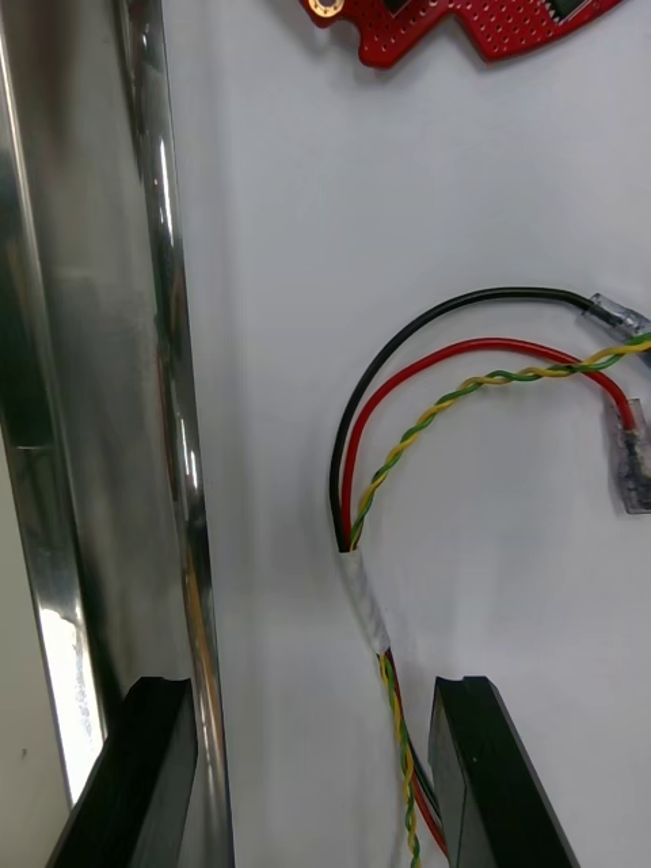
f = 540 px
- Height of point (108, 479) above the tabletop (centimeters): 2.1
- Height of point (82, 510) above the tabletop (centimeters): 2.7
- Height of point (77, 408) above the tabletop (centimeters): 2.5
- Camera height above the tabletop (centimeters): 10.6
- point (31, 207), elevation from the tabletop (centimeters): 2.8
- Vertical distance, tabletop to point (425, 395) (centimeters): 0.0
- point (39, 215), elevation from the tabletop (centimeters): 2.7
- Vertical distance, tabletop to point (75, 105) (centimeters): 2.0
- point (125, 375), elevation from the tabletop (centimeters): 1.5
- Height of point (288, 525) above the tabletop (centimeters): 0.0
